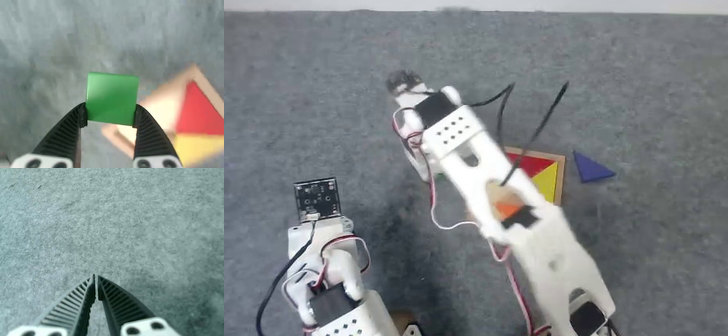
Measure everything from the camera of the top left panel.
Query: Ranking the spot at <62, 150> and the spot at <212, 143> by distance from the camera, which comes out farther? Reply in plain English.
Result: Of the spot at <62, 150> and the spot at <212, 143>, the one with the larger depth is the spot at <212, 143>.
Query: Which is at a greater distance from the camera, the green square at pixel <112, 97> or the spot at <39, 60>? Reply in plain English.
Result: Depth comparison of the green square at pixel <112, 97> and the spot at <39, 60>: the farther is the spot at <39, 60>.
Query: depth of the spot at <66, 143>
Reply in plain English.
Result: The scene depth at the spot at <66, 143> is 8.5 centimetres.
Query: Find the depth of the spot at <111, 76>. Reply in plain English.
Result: The spot at <111, 76> has a depth from the camera of 11.9 centimetres.
